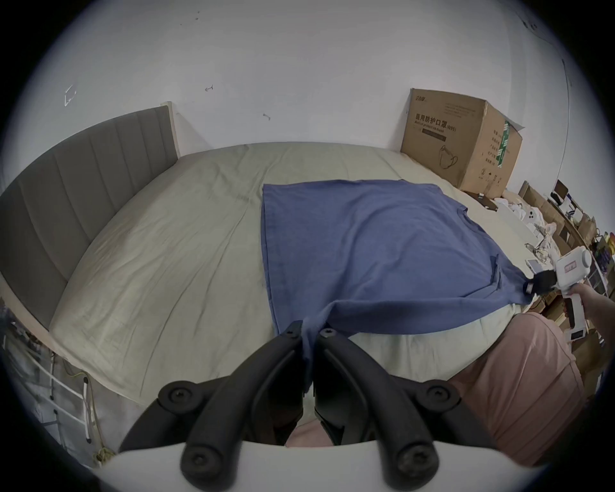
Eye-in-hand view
Q: Distance of the spot at pixel x=166, y=281 from the lens? I need it in m. A rough figure will do.
A: 0.24 m
Q: How far does the camera sit from the spot at pixel x=380, y=221? I need it in m. A rough figure will do.
A: 0.37 m
Q: Give me the range from the camera to the spot at pixel x=291, y=272. I need it in m. A rough figure will do.
A: 0.27 m
Q: Give the 3D distance separating the spot at pixel x=380, y=221 and the spot at pixel x=166, y=281. I need it in m. A rough figure will do.
A: 0.42 m
Q: what is distance of the spot at pixel x=310, y=127 to the camera
I need it in m. A rough figure will do.
A: 0.95 m
